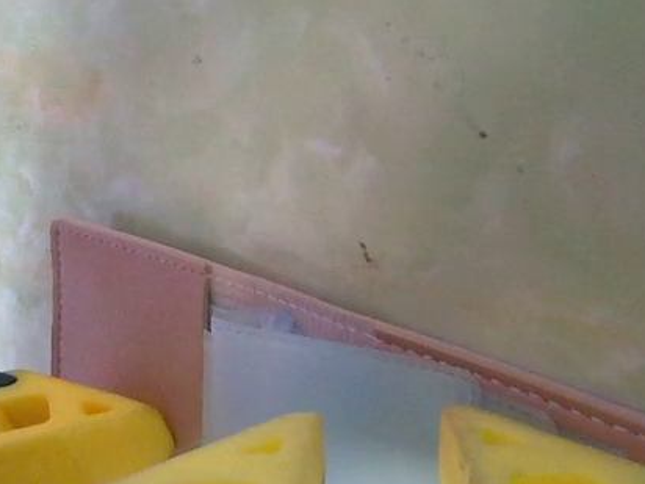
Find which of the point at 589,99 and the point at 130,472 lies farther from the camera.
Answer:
point at 130,472
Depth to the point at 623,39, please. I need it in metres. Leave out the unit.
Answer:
0.074
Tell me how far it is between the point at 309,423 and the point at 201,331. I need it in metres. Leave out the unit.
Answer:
0.058
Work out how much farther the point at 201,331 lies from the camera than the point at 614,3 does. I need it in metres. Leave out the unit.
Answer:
0.066
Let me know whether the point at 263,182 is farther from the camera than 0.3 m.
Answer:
No
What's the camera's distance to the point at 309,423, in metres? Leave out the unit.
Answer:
0.088
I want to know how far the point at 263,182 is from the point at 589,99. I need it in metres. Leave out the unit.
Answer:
0.065
